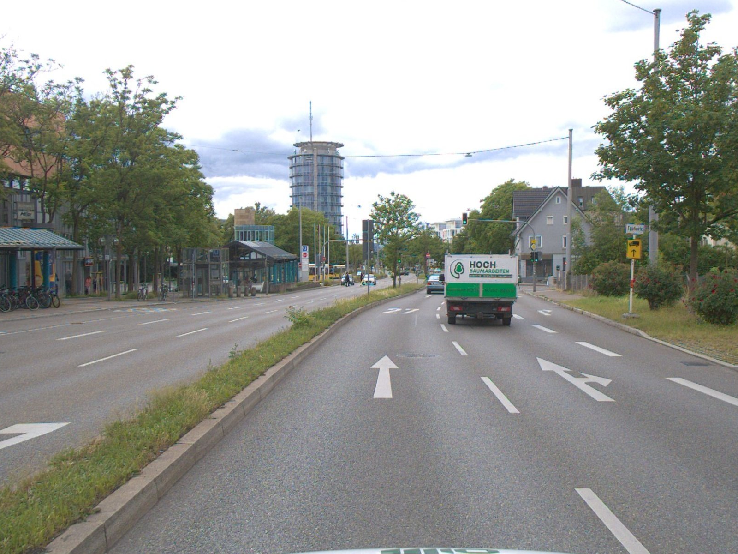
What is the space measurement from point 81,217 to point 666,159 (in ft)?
142

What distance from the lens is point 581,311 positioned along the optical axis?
98.4ft

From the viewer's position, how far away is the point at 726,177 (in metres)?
20.0

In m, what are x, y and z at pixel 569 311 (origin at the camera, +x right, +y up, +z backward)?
(8.35, -1.36, -30.70)

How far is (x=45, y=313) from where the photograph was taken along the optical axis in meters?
34.3

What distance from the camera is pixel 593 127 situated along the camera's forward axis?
23.0 m

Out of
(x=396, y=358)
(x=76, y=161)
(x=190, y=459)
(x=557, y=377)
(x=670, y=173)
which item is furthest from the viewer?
(x=76, y=161)

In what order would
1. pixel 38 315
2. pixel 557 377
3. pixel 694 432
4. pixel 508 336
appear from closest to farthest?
pixel 694 432
pixel 557 377
pixel 508 336
pixel 38 315

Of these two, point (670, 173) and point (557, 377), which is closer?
point (557, 377)

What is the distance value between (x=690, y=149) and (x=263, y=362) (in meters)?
15.4

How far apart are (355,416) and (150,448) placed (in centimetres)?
285

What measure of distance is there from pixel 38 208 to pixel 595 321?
137ft

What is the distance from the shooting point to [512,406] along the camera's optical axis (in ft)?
28.6

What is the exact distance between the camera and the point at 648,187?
2367 cm

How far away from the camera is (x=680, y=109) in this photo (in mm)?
20999

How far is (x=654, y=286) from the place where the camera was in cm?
2678

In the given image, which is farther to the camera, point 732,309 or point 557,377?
point 732,309

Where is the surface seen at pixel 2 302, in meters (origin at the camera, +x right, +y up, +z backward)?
(-15.83, -1.04, -33.00)

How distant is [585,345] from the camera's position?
16210 millimetres

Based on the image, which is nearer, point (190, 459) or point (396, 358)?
point (190, 459)

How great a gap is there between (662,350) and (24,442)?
1227 centimetres

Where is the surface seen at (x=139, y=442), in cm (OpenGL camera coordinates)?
(-180, -124, -594)

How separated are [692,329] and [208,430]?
48.2 feet
